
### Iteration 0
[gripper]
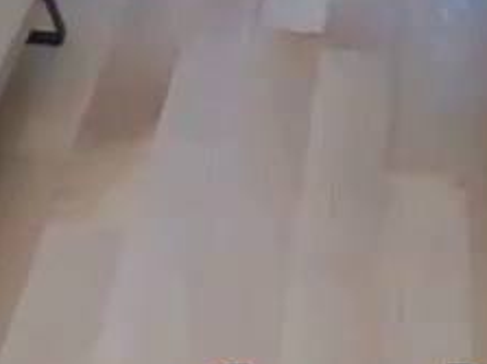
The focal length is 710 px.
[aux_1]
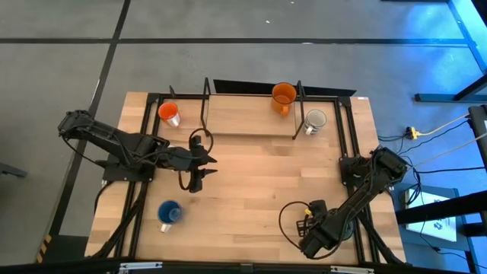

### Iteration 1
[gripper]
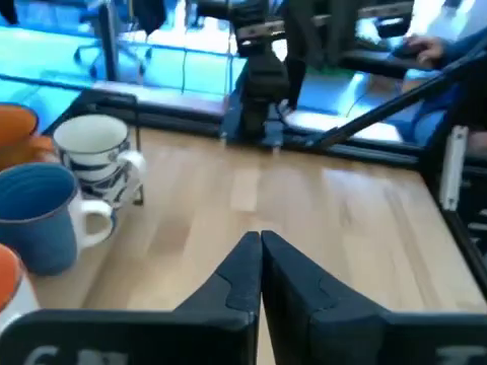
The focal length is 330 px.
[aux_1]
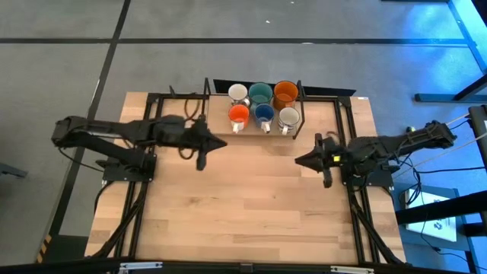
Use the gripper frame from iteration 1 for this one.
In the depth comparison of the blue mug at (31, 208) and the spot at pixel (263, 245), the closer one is the spot at pixel (263, 245).
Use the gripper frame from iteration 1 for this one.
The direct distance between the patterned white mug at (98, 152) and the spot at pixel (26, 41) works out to 3544mm.
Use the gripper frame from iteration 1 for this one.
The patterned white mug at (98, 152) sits 351mm from the camera.
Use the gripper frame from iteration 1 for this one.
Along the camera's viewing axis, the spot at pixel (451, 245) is 534mm out.
